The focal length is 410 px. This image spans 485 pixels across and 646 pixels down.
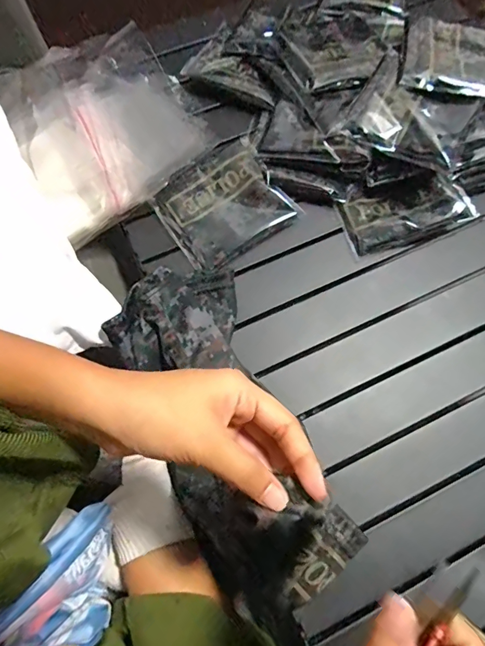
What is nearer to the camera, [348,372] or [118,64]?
[348,372]

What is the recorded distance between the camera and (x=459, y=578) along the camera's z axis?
0.611ft

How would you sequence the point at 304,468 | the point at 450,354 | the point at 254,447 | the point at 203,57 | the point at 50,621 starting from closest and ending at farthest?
the point at 304,468 → the point at 254,447 → the point at 50,621 → the point at 450,354 → the point at 203,57

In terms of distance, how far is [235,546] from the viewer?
40.2cm

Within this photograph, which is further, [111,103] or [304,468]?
[111,103]

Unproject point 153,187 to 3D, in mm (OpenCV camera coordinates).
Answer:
(-103, -157, 474)

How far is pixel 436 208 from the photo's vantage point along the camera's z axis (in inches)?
18.42

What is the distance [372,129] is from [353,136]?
0.069ft

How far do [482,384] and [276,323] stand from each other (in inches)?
9.01

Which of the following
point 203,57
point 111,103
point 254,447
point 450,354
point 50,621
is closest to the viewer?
point 254,447

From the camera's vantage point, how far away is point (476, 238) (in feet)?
1.595

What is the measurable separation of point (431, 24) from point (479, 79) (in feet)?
0.348

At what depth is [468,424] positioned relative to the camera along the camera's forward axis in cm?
42.2

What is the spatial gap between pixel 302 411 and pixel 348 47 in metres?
0.438

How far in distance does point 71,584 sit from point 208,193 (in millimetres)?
424

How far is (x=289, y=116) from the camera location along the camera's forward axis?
0.491 meters

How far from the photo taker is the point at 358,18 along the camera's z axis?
573mm

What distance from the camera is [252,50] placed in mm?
524

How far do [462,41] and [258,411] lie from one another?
522 millimetres

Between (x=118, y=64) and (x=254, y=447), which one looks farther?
(x=118, y=64)

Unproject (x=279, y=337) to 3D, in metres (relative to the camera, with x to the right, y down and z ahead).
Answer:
(0.041, 0.016, 0.448)

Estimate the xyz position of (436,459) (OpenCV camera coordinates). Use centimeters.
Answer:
(19.5, 13.7, 41.0)

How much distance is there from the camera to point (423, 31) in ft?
1.591
